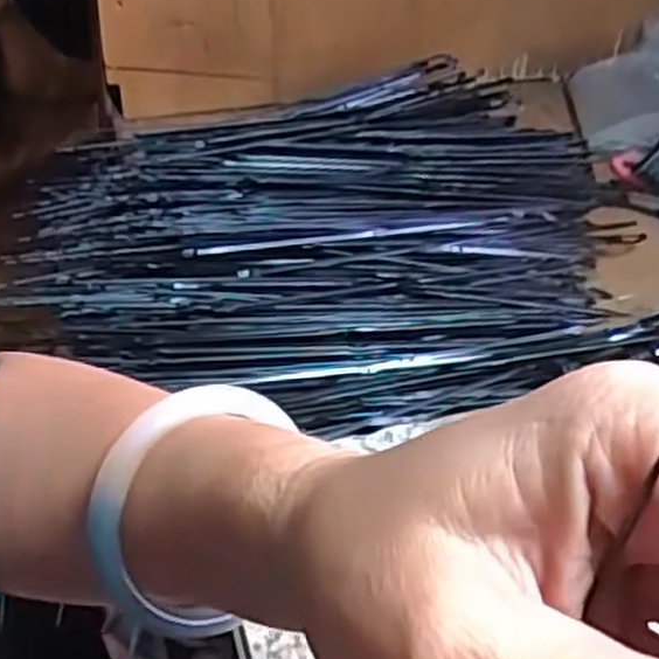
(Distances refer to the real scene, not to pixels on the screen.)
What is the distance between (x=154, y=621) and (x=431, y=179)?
1.351ft

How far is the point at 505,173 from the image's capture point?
0.611m

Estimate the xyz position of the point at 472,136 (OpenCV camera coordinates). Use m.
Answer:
(0.101, -0.138, 0.635)

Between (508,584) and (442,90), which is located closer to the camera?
(508,584)

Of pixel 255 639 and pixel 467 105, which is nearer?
pixel 255 639

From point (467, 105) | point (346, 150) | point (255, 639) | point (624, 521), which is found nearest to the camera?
point (624, 521)

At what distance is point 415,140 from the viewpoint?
618 millimetres

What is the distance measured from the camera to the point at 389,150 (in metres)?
0.605

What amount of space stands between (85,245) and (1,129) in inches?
27.96

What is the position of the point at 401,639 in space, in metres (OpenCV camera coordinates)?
(0.010, 0.046, 0.135)

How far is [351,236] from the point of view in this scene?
56.1 cm

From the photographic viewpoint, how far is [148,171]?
0.571 m

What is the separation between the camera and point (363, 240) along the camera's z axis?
1.847 ft

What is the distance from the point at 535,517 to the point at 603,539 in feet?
0.035

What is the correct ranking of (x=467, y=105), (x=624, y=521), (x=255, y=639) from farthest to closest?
(x=467, y=105), (x=255, y=639), (x=624, y=521)

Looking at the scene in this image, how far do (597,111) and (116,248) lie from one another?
48.6 centimetres

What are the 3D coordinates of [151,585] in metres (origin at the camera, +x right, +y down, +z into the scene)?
(-0.049, 0.070, 0.245)

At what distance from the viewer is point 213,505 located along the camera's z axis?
20.8cm

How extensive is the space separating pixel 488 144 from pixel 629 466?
521mm

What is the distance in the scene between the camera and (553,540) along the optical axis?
14.0 centimetres

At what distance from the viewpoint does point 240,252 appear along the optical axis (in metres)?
0.534
